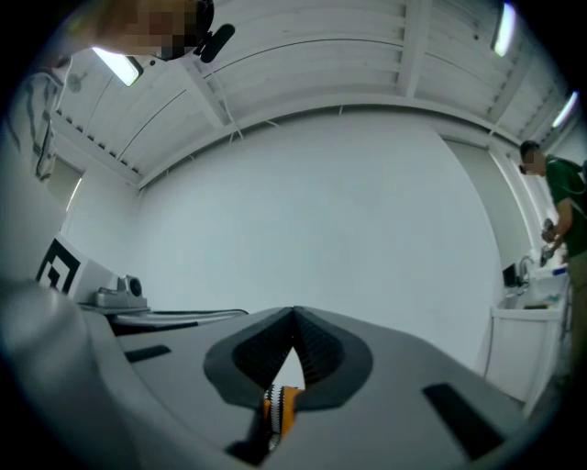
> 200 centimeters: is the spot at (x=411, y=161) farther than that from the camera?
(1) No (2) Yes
(1) No
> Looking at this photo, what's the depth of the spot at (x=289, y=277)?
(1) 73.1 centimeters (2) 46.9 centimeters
(1) 73.1 centimeters
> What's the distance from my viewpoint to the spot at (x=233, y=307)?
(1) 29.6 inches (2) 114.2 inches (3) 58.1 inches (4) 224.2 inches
(1) 29.6 inches
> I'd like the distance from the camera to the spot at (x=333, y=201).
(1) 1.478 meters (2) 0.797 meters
(2) 0.797 meters
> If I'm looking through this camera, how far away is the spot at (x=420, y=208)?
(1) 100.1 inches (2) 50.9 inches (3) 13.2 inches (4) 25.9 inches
(4) 25.9 inches
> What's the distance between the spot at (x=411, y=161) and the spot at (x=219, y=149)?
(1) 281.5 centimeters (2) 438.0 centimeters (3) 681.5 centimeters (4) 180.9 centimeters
(4) 180.9 centimeters
